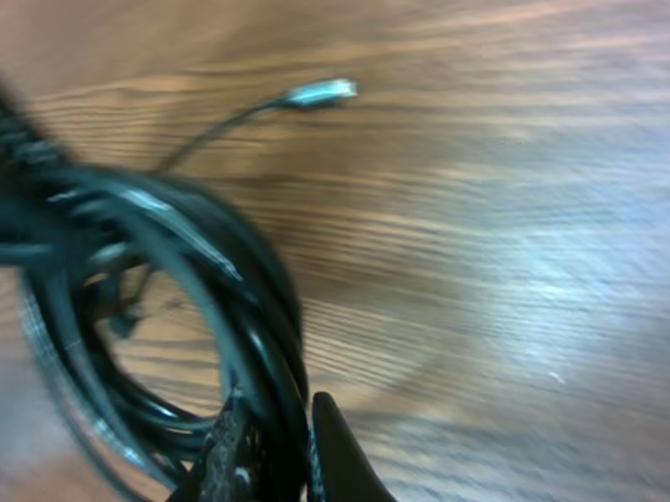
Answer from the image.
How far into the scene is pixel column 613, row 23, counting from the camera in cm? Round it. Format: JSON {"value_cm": 17}
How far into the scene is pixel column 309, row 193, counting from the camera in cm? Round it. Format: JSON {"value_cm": 23}
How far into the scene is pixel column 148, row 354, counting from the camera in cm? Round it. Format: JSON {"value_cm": 27}
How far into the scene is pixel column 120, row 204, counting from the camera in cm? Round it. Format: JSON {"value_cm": 10}
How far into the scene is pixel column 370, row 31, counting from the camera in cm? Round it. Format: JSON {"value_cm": 22}
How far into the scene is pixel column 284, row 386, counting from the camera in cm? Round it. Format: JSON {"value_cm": 8}
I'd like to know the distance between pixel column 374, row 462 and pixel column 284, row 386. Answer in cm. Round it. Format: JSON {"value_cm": 13}
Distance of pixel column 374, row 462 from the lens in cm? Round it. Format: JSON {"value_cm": 19}
